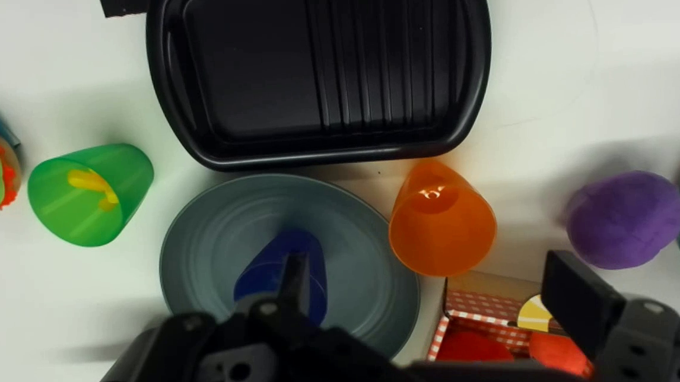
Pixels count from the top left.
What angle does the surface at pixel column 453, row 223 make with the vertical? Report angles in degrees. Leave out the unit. 9
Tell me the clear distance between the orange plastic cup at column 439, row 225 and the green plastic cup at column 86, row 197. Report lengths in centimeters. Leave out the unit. 20.5
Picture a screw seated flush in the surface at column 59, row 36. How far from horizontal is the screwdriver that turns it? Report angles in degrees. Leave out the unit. 90
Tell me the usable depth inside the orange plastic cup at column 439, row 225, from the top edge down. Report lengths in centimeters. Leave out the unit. 7.5
